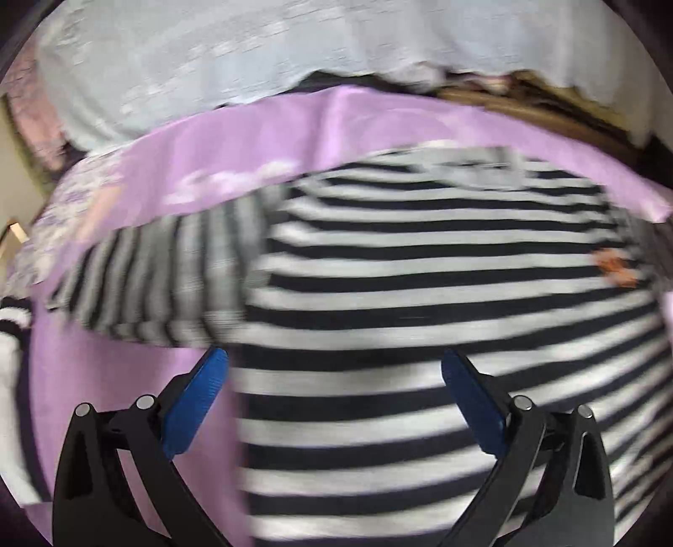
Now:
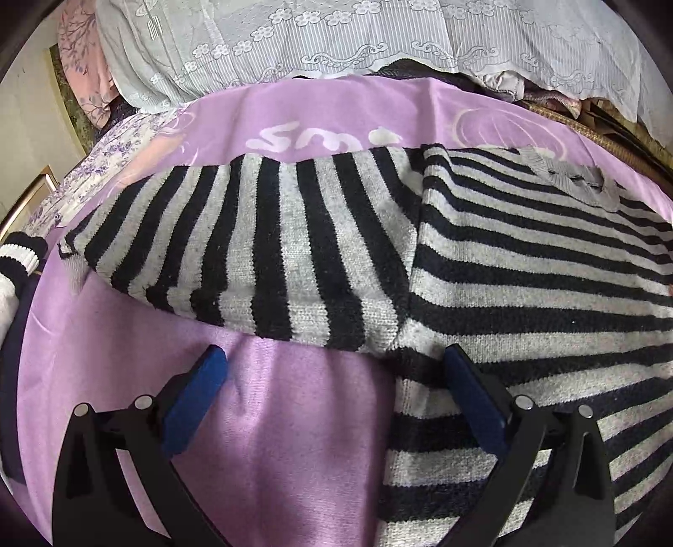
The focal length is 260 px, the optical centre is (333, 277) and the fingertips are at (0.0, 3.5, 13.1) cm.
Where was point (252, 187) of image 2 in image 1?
[167, 242]
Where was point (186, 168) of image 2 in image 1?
[126, 229]
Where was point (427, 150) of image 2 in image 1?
[294, 182]
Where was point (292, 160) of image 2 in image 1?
[200, 209]
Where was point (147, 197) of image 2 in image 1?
[101, 258]
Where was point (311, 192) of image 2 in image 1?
[208, 238]
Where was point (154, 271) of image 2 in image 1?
[114, 314]
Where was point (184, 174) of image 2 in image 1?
[125, 234]
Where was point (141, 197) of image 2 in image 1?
[97, 259]
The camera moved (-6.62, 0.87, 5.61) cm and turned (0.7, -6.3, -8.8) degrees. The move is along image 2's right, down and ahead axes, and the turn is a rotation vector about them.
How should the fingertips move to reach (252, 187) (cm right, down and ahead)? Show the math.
In image 1: (167, 242)
Lens distortion: too large to triangulate
Depth ≈ 15.6 cm
Right of the camera ≈ -5.3 cm
Down from the camera ≈ -5.8 cm
From the fingertips = (right, down, depth) - fingertips = (-5.3, -5.8, 15.6) - (0.0, 3.5, 13.1) = (-5.3, -9.3, 2.5) cm
Would closing now pinch that exact spot? no
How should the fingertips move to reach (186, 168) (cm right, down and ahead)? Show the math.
In image 1: (126, 229)
Lens distortion: too large to triangulate
Depth ≈ 17.3 cm
Right of the camera ≈ -11.9 cm
Down from the camera ≈ -8.8 cm
From the fingertips = (right, down, depth) - fingertips = (-11.9, -8.8, 17.3) - (0.0, 3.5, 13.1) = (-11.9, -12.3, 4.2) cm
Would closing now pinch that exact spot? no
